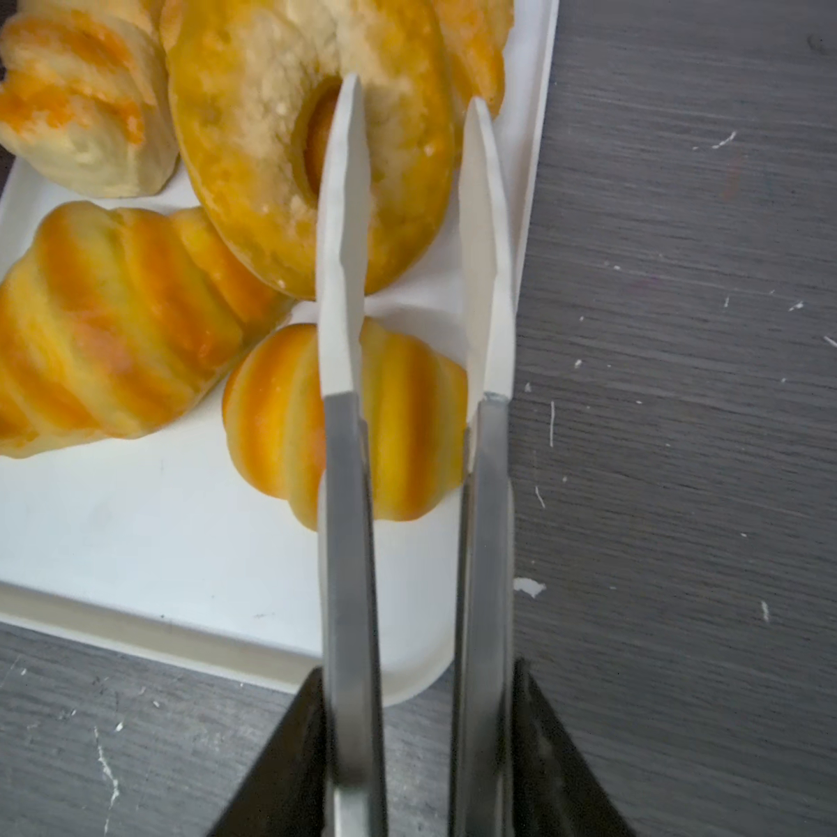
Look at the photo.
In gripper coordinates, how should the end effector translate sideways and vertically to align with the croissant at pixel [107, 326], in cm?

left: 9.7 centimetres and up: 4.6 centimetres

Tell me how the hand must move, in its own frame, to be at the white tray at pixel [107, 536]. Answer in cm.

left: 11.9 centimetres, down: 3.0 centimetres and forward: 8.4 centimetres

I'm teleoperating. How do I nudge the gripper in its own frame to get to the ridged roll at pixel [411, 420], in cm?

left: 0.1 centimetres, up: 2.6 centimetres and forward: 6.3 centimetres

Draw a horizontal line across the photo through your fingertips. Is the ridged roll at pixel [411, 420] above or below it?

above

